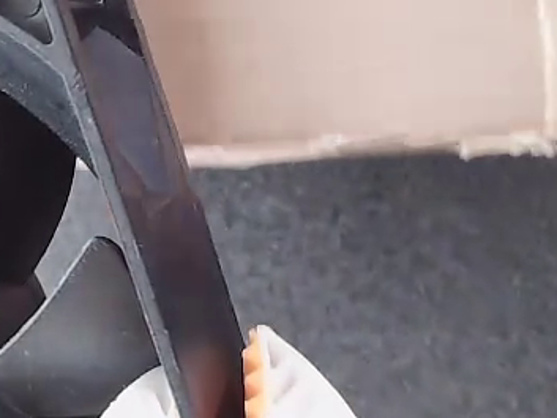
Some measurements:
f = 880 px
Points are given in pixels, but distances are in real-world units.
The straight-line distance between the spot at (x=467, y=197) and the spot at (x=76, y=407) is 0.151m.
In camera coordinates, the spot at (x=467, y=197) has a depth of 0.250m.
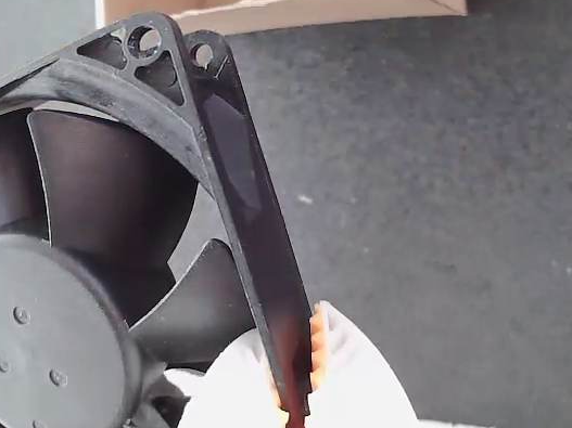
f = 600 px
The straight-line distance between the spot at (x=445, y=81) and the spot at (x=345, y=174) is 0.079m.
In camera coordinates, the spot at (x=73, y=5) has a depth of 0.444m.
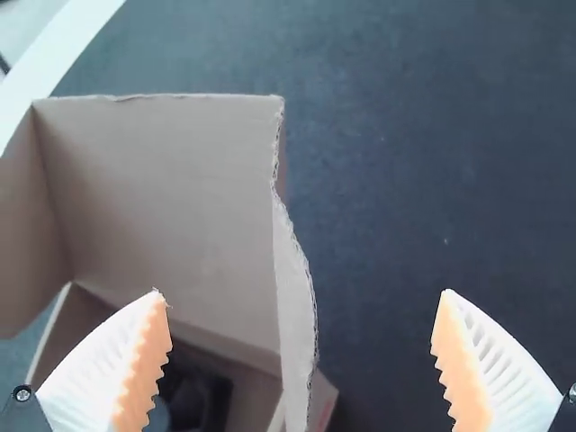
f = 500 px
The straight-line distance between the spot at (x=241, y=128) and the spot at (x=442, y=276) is 0.203m.
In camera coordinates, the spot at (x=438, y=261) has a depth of 0.345m.
